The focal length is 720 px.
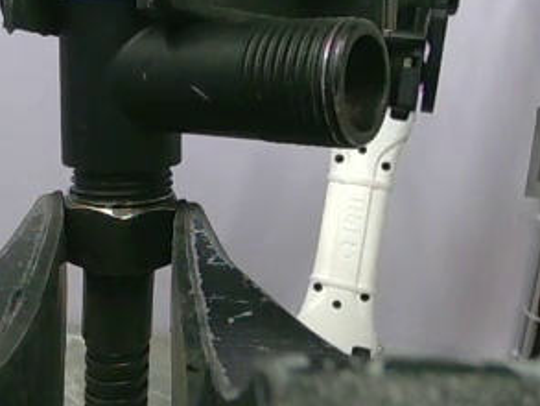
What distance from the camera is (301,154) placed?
2.786ft

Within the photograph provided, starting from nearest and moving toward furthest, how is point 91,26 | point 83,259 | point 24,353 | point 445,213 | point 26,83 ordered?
point 24,353
point 83,259
point 91,26
point 26,83
point 445,213

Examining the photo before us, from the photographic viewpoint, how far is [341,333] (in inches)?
21.97

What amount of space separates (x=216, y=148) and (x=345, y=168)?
30.4cm

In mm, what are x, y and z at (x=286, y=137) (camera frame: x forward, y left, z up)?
(113, -2, 10)

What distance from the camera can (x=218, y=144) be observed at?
846 mm

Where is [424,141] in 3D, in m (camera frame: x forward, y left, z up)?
(0.861, -0.174, 0.073)

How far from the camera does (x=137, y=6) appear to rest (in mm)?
116

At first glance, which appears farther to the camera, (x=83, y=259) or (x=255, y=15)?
(x=255, y=15)

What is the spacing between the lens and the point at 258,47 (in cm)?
11.2

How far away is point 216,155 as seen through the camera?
0.851 meters

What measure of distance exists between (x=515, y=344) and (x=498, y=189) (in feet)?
0.602

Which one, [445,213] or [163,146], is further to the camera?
[445,213]

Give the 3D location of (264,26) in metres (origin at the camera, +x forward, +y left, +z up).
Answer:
(0.115, 0.001, 0.028)

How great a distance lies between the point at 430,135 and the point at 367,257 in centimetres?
33.4

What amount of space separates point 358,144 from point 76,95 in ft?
0.173

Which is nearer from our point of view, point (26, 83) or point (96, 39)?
point (96, 39)

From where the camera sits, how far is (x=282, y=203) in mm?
868

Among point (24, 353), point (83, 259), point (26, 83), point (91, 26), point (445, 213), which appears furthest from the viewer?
point (445, 213)

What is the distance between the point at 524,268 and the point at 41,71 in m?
0.612

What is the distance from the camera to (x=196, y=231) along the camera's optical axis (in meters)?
0.125

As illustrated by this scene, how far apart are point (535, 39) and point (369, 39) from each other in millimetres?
780

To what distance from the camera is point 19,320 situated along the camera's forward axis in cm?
8.3
